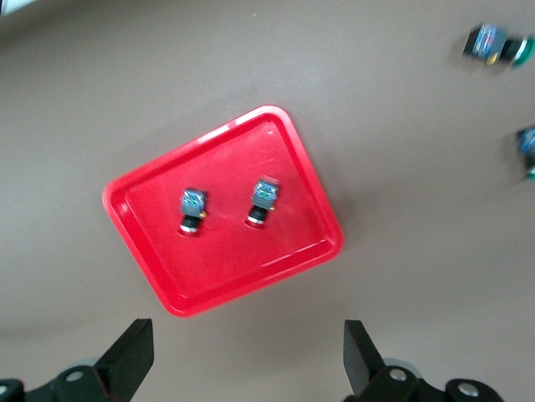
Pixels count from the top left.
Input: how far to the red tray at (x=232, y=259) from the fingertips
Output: Roughly 40.4cm
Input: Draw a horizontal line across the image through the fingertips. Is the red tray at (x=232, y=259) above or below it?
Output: Above
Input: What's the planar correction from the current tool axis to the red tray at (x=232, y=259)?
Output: 5.5cm to the left and 6.7cm down
